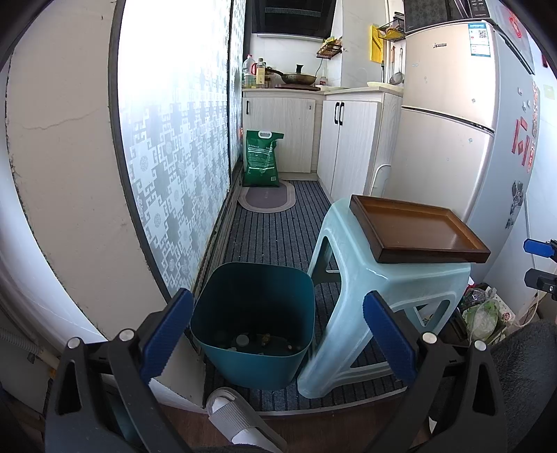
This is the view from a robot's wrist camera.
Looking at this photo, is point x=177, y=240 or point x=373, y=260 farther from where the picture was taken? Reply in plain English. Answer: It's point x=177, y=240.
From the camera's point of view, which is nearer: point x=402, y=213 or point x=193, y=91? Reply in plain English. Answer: Point x=402, y=213 sits closer.
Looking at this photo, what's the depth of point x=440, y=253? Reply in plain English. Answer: It's 26 cm away.
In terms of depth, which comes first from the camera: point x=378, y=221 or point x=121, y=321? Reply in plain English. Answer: Point x=121, y=321 is the nearer one.
